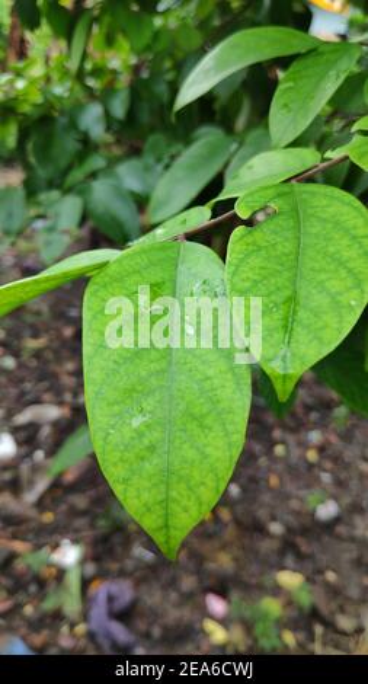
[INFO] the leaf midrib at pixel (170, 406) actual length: 9 cm
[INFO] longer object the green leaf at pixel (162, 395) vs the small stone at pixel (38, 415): the green leaf
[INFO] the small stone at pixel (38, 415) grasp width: 2 cm
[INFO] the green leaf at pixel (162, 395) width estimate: 5 cm
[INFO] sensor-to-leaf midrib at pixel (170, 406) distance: 28 cm
